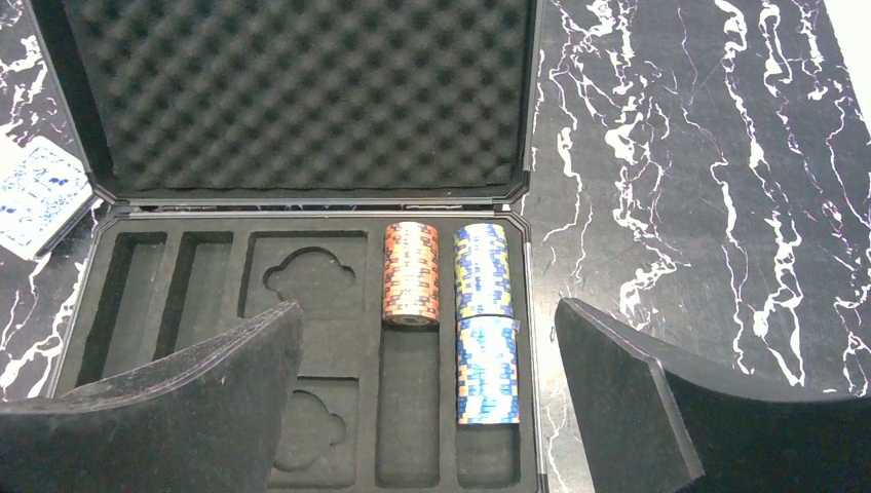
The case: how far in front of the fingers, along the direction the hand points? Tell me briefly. 20.6 cm.
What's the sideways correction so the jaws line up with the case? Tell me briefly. That's 10.3 cm left.
